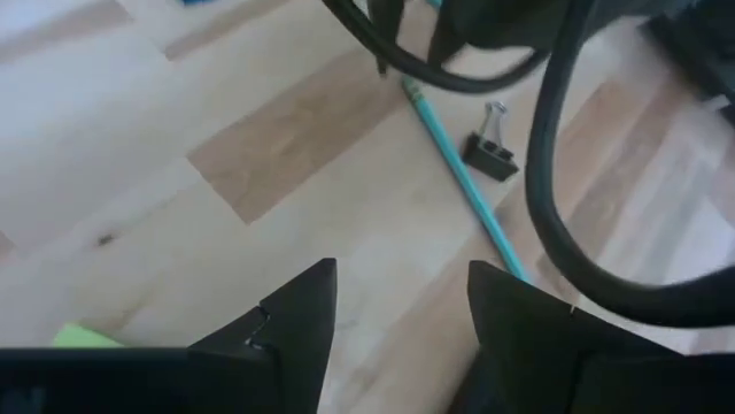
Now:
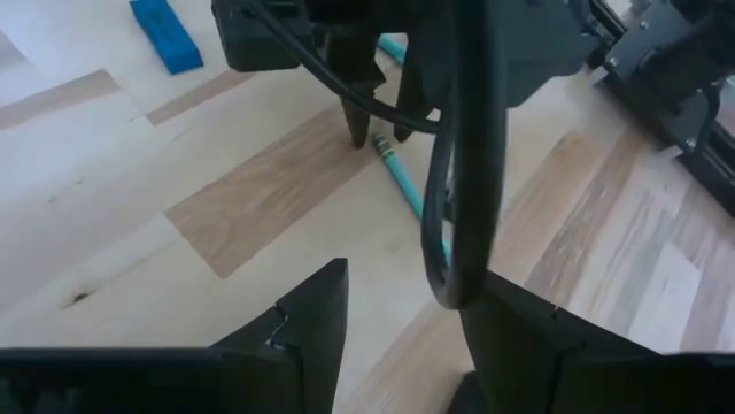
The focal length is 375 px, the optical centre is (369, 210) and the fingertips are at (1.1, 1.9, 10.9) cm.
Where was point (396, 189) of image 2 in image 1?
[426, 135]
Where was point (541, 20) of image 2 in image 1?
out of view
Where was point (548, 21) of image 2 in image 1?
out of view
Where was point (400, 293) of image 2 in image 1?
[425, 243]
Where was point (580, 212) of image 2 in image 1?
[615, 166]
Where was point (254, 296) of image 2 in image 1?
[276, 247]
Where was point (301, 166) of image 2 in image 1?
[327, 108]
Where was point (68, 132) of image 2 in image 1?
[80, 66]
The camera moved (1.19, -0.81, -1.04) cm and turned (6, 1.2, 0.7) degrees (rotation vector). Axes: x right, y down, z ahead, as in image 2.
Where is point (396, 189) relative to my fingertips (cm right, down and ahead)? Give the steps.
Match in image 1: (426, 135)
Lens distortion: small
Without the rotation = (426, 135) rotated by (-6, -1.2, -0.7) degrees = (417, 175)
Disparity in x = 417 - 396 = 21 px
Pixels from centre = 417 - 369 = 48 px
Depth = (focal length · move right - pixels from centre · move ahead) / disparity = (375 · 1.19 - 48 · (-1.04)) / 21 = (446.25 - (-49.92)) / 21 = 496.17 / 21 = 23.6 cm
Right of the camera = (x - centre x) · depth / focal length = (396 - 369) · 23.6 / 375 = 1.7 cm
Down from the camera = (y - centre y) · depth / focal length = (189 - 210) · 23.6 / 375 = -1.3 cm
Offset = (right, down, depth) - fingertips = (1.7, -1.3, 23.6) - (1.1, 1.9, 10.9) = (0.6, -3.2, 12.7) cm
Between the fingers? no
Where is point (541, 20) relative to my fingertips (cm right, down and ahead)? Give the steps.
Match in image 1: out of view, so can't triangulate
Estimated depth ≈ 12.2 cm
Right of the camera = (x - centre x) · depth / focal length = (541 - 369) · 12.2 / 375 = 5.6 cm
Down from the camera = (y - centre y) · depth / focal length = (20 - 210) · 12.2 / 375 = -6.2 cm
Offset = (right, down, depth) - fingertips = (5.6, -6.2, 12.2) - (1.1, 1.9, 10.9) = (4.5, -8.1, 1.3) cm
Between the fingers? no
